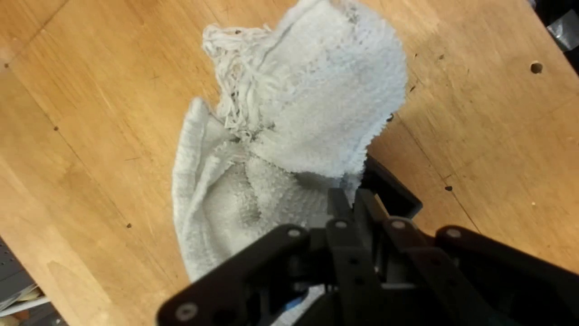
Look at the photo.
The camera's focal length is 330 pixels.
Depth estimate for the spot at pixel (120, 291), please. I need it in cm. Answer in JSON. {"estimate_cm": 39.2}
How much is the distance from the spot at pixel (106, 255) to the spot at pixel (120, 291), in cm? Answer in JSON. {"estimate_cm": 4.6}
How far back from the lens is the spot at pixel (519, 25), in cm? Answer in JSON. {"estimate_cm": 29.3}
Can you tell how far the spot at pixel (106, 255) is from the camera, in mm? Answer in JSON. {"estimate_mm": 387}
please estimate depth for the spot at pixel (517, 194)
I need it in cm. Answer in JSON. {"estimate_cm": 31.4}
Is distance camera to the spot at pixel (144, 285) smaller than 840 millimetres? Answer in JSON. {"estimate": true}
